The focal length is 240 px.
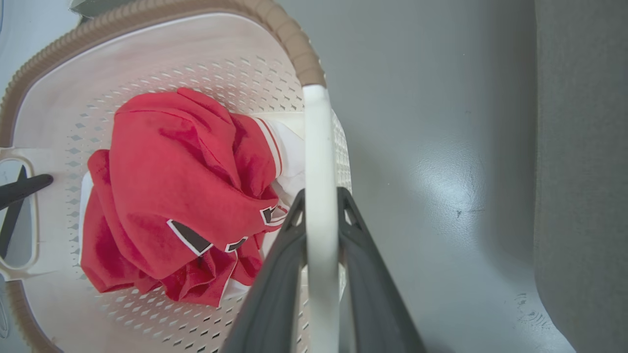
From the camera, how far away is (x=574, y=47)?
0.534 feet
